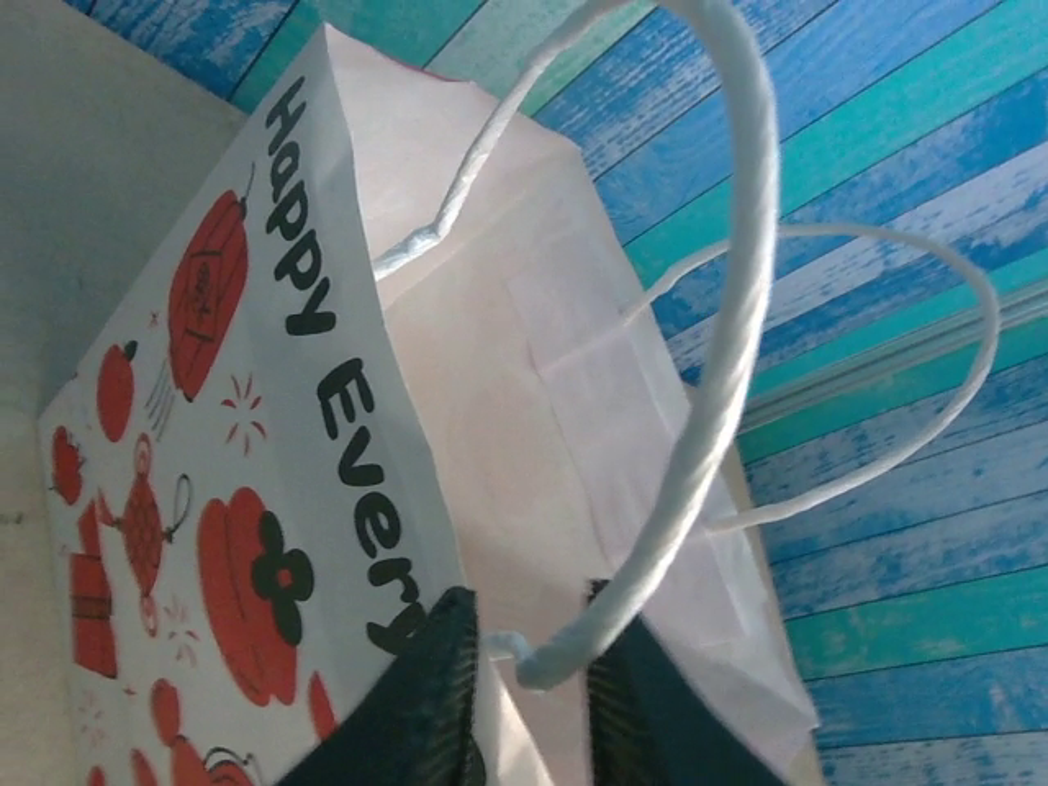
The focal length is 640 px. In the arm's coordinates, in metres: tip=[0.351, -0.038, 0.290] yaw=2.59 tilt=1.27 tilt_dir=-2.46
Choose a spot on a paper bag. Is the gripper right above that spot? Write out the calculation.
Paper bag: pixel (256, 549)
Where the gripper would land: (531, 615)
Gap right in the picture ≈ -0.013 m
Gap up in the picture ≈ 0.030 m
Picture right, in the arm's axes = (cos(yaw), sin(yaw)) = (cos(2.59), sin(2.59)) = (-0.852, 0.524)
Picture up, in the arm's axes = (-sin(yaw), cos(yaw)) = (-0.524, -0.852)
Move = gap right × picture right + gap up × picture up = -0.013 × (-0.852, 0.524) + 0.030 × (-0.524, -0.852) = (-0.005, -0.032) m
Target = tip + move = (0.351, -0.038) + (-0.005, -0.032) = (0.346, -0.070) m
Length of the move = √((-0.005)² + (-0.032)²) = 0.032 m
Lined up (within 0.02 m)? 0.032 ≥ 0.02, so no
